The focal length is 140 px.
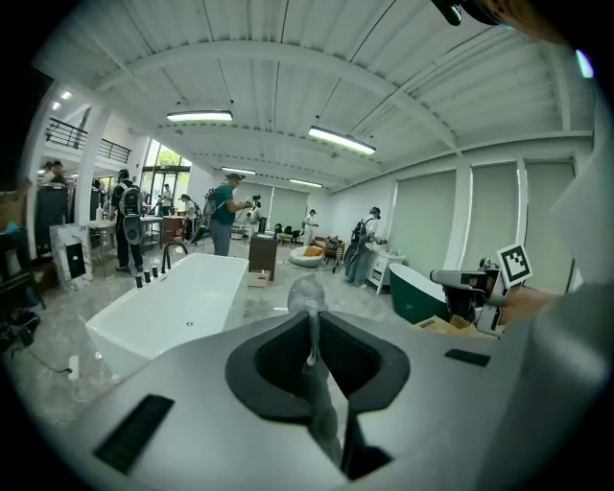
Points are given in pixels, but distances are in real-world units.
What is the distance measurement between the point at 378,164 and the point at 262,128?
9.703 ft

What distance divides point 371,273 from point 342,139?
2706 millimetres

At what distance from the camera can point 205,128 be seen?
230.3 cm

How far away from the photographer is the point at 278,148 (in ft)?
11.532

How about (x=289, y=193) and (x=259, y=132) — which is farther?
(x=289, y=193)

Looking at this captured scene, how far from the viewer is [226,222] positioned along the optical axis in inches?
79.36

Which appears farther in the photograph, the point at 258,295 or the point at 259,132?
the point at 259,132

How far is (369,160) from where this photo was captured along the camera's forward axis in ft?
10.773

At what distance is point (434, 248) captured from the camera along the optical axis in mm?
2294

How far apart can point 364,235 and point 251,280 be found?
2.308m

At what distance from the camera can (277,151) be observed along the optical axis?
147.44 inches

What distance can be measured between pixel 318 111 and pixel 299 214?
13.364ft

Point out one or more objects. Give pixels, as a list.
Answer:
- mat [309, 295]

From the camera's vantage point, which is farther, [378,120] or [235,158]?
[235,158]

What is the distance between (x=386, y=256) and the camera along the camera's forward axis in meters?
2.681

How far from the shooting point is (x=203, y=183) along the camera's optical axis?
472.9 centimetres

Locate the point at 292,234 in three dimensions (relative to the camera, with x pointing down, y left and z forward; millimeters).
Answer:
(-256, 691, 5844)

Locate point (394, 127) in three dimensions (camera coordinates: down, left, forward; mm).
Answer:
(-1917, -1439, 1856)
